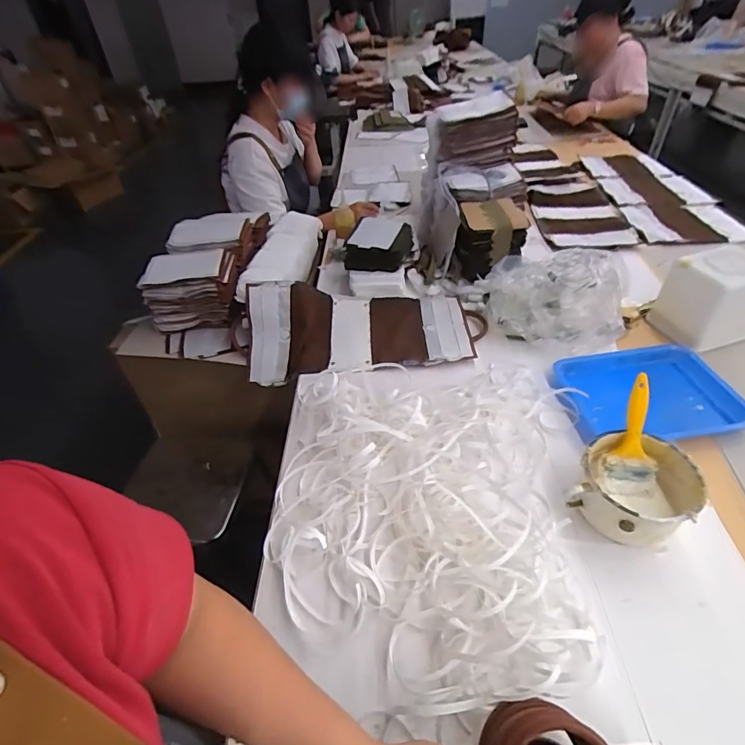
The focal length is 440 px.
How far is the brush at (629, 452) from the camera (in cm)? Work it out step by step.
Opposite edges: (638, 374), (648, 493)
True size across the line of sight ≈ 17.6 cm
Apparent size = √((648 - 638)² + (493 - 374)²) = 119 px
Distance = focal length · true size / apparent size = 440 · 17.6 / 119 = 65.1 cm
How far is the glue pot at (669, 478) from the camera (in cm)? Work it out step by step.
Opposite edges: (566, 501), (707, 501)
True size across the line of sight ≈ 20.4 cm
Apparent size = 707 - 566 = 141 px
Distance = focal length · true size / apparent size = 440 · 20.4 / 141 = 63.7 cm
